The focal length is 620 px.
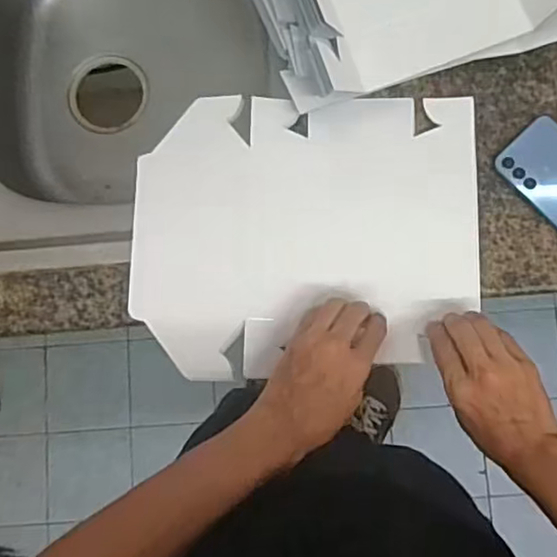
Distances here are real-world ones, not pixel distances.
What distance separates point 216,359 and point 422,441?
91.7 centimetres

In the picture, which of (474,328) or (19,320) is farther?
(19,320)

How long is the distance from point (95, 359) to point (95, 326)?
906 millimetres

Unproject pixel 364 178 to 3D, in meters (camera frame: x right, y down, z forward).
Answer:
(0.090, -0.105, 0.633)

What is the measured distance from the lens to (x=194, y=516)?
0.457 meters

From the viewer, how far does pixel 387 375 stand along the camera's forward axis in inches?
53.82

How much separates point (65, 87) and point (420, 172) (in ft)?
1.604

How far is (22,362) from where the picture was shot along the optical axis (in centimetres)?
150.0

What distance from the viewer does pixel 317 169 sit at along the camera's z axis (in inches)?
24.99

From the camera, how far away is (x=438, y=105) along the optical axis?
615 mm

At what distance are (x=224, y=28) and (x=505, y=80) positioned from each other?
37.9 cm

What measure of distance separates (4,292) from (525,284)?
1.731 ft

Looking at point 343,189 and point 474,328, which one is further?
point 343,189

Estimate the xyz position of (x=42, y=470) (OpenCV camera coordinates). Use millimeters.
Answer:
(-531, 428, 1487)

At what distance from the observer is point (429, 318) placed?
0.603 metres

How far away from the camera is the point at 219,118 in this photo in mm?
630

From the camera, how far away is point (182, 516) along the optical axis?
0.449 meters

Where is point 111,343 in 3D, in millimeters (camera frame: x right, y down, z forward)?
(-391, 146, 1511)

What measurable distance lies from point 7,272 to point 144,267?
0.496 ft

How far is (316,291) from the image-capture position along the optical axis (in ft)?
2.059
